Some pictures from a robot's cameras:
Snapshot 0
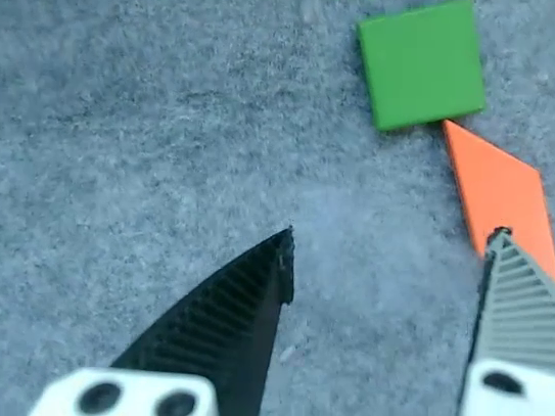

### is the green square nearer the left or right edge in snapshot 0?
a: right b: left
a: right

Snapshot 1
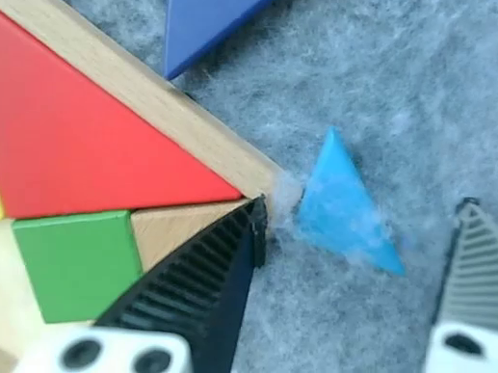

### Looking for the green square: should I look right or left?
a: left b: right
a: left

